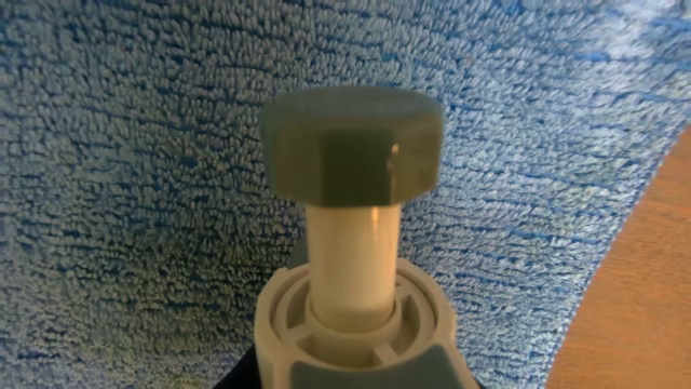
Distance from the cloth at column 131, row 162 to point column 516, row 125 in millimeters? It's about 82 millimeters.
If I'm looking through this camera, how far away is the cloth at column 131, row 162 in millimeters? Close to 72 millimeters.
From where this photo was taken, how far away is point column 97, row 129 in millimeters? Somewhere near 69 millimeters.
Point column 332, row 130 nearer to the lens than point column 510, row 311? Yes.
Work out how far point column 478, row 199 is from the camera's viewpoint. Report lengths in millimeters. The depth is 81 millimeters.
